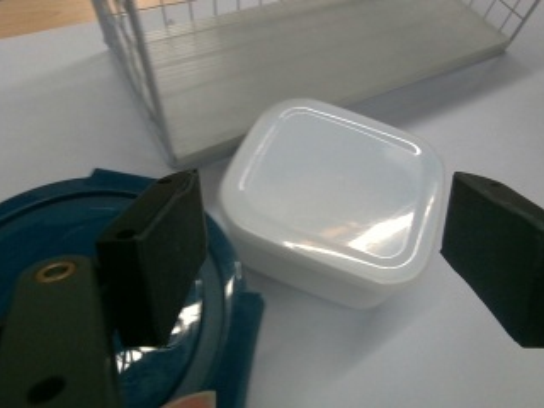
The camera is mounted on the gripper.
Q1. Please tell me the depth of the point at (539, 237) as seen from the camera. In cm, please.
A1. 7.1

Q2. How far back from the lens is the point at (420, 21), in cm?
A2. 39.7

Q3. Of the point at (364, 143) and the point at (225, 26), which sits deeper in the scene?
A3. point at (225, 26)

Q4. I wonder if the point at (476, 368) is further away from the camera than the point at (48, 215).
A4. Yes.

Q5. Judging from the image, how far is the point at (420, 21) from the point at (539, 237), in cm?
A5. 40.4

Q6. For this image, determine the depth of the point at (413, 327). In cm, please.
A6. 23.5

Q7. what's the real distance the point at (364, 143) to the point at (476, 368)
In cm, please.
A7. 16.0

